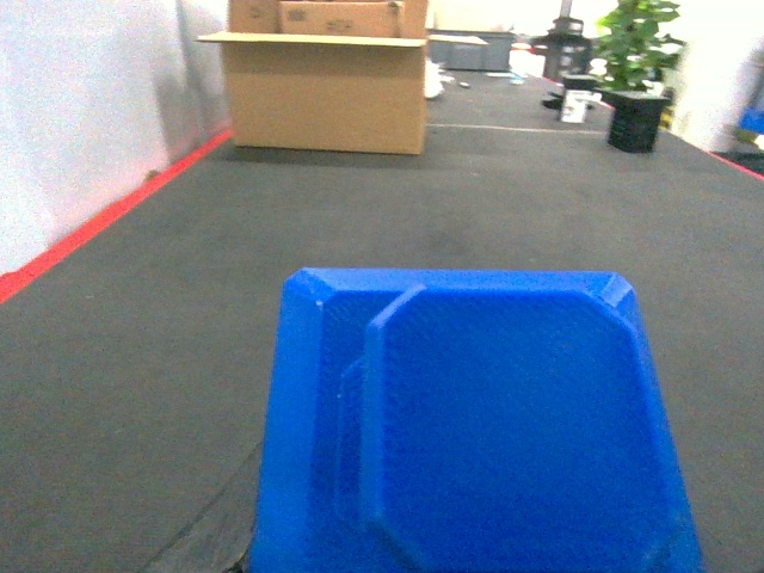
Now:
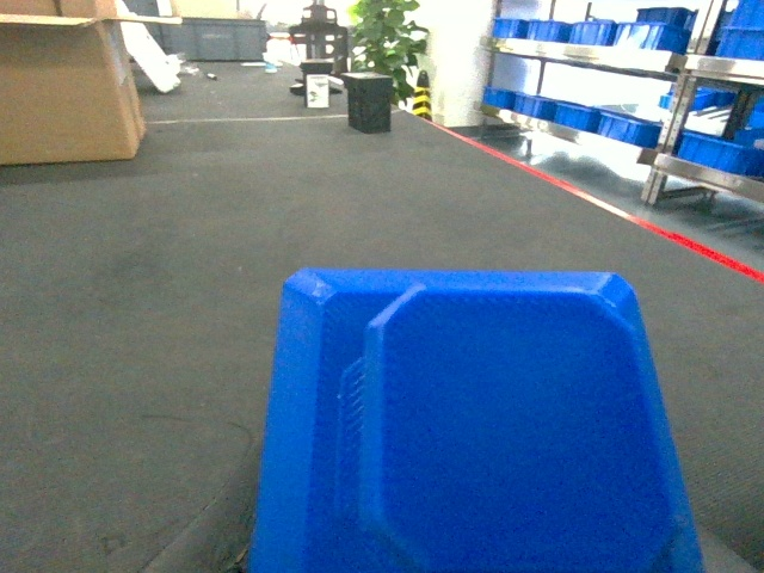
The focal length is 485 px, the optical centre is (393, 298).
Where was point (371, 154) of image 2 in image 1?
[637, 173]
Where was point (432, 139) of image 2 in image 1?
[701, 164]
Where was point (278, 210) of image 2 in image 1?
[555, 216]
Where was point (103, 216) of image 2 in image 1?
[410, 200]
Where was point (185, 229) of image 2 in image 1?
[478, 221]
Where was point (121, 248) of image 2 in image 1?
[431, 229]
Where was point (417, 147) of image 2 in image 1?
[686, 171]
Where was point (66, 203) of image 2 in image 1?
[379, 186]
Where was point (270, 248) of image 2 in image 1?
[556, 248]
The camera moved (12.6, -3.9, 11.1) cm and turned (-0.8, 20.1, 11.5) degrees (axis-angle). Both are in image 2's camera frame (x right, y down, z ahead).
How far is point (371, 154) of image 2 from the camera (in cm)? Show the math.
In image 1: (637, 173)
Lens distortion: small
Corrected for the turn = (637, 173) rotated by (0.8, -20.1, -11.5) degrees = (424, 152)
Shift in x = 424 - 371 = 53 px
Pixels from centre = 424 - 393 = 31 px
Depth = (focal length * move right - pixels from centre * move ahead) / shift = (485 * 12.6 - 31 * 11.1) / 53 = (6111 - 344.1) / 53 = 5766.9 / 53 = 108.8 cm
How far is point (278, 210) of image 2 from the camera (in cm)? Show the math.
In image 1: (555, 216)
Lens distortion: small
Corrected for the turn = (555, 216) rotated by (0.8, -20.1, -11.5) degrees = (361, 200)
Shift in x = 361 - 278 = 83 px
Pixels from centre = 361 - 393 = -32 px
Depth = (focal length * move right - pixels from centre * move ahead) / shift = (485 * 12.6 - (-32) * 11.1) / 83 = (6111 - (-355.2)) / 83 = 6466.2 / 83 = 77.9 cm
